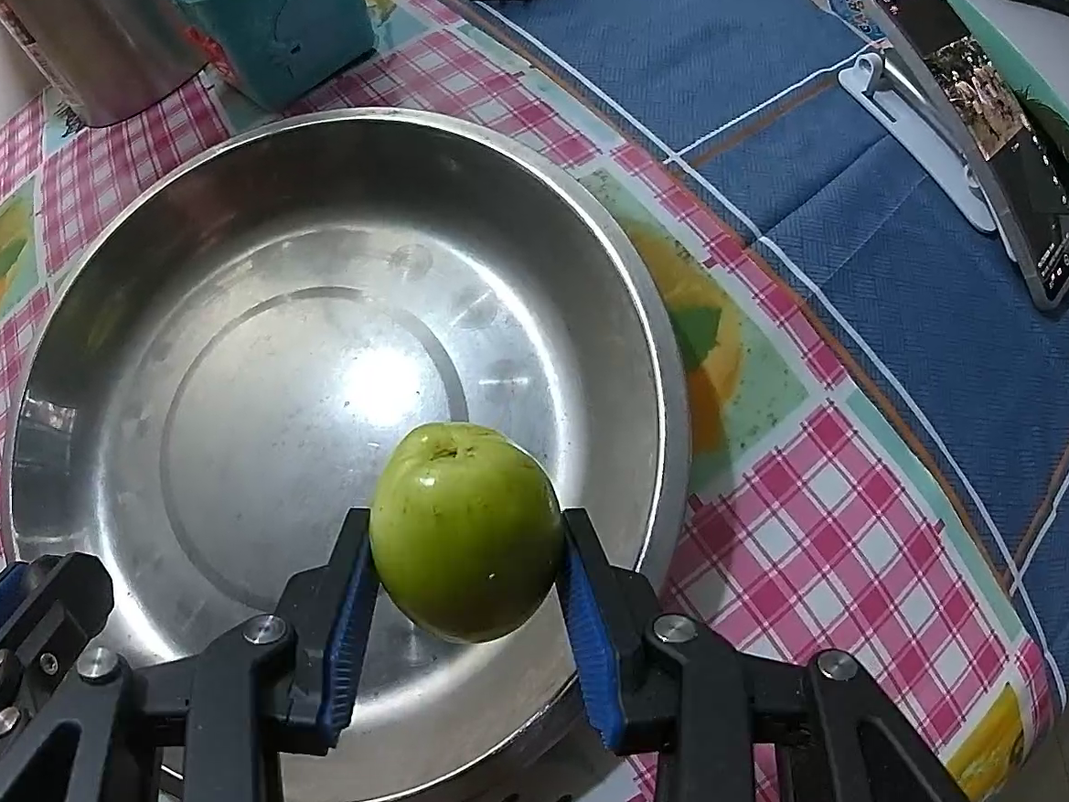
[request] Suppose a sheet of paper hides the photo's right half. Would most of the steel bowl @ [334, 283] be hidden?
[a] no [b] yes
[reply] a
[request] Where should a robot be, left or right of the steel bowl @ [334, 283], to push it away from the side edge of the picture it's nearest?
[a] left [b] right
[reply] a
